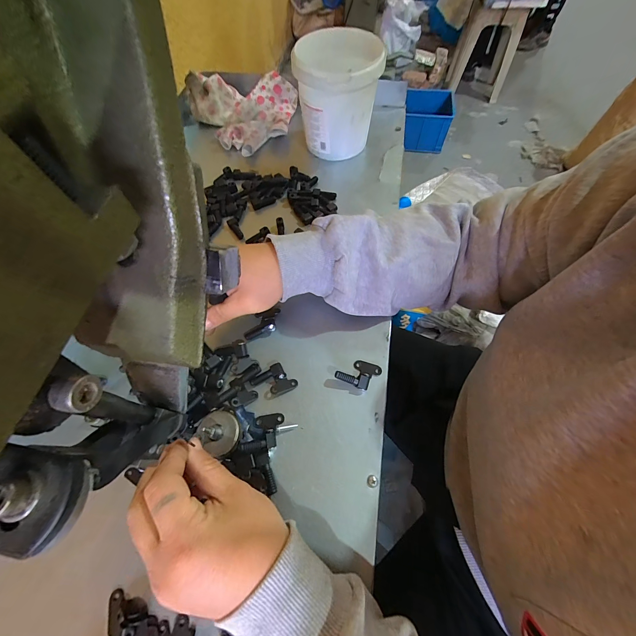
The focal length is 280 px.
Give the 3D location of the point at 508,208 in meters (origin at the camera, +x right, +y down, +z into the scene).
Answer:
(0.182, -0.105, 0.269)

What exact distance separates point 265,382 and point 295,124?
0.51m

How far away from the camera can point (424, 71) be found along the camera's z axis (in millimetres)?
2061

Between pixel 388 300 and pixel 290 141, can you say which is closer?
pixel 388 300

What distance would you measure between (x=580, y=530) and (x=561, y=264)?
0.18 m

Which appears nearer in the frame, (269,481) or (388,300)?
(269,481)

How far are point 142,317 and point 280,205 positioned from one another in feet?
1.10

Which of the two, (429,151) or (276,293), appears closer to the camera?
(276,293)

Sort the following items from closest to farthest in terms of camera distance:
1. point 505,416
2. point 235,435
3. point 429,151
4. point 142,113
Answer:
point 142,113 → point 505,416 → point 235,435 → point 429,151

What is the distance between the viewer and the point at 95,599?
0.760 ft

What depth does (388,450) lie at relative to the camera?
0.58 metres

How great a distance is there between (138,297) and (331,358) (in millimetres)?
215

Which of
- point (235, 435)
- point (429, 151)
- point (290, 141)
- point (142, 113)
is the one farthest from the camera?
point (429, 151)

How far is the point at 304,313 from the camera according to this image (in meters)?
0.33

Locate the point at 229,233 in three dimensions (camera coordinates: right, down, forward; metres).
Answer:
(-0.123, -0.118, 0.393)

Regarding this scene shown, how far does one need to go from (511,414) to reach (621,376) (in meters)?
0.08

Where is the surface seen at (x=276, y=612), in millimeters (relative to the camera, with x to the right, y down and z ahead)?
(-24, 168, 161)

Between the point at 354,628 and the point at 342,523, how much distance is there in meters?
0.08

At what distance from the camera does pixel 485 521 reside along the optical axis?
0.23 meters

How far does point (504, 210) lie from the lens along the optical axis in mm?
269

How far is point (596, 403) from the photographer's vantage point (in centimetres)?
16.8

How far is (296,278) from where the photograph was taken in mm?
267

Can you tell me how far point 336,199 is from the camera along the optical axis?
0.41 m
